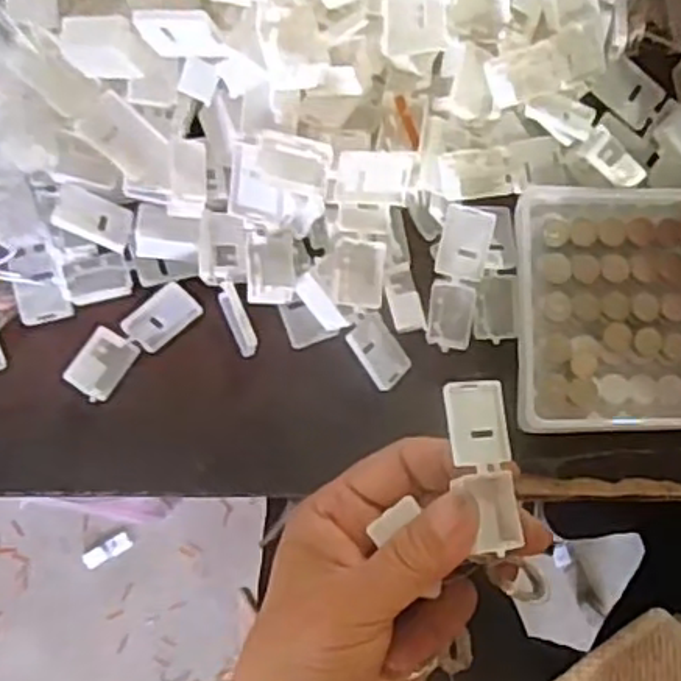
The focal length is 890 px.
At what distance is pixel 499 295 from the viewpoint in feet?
1.21

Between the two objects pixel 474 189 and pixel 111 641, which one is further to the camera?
pixel 111 641

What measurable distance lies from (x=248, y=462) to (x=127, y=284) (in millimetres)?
85

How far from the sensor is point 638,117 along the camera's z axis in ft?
1.22

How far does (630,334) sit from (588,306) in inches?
0.77

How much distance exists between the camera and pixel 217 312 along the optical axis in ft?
1.24

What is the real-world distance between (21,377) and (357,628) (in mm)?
180

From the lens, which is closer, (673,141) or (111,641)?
(673,141)

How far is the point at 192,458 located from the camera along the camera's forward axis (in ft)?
1.21

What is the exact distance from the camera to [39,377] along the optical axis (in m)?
0.38

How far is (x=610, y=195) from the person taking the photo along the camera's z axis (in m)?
0.35

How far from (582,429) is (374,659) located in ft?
0.40

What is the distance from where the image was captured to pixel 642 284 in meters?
0.34

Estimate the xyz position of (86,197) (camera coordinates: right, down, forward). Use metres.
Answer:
(-0.094, -0.052, 0.373)

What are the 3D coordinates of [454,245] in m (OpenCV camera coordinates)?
(0.046, -0.036, 0.356)

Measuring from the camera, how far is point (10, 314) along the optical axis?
0.38 m

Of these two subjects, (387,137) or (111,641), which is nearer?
(387,137)

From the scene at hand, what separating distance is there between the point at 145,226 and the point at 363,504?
0.14 meters

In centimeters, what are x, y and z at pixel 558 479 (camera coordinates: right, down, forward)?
(9.1, 5.8, 35.7)

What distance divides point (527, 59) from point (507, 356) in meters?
0.11

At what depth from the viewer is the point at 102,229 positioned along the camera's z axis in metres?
0.37
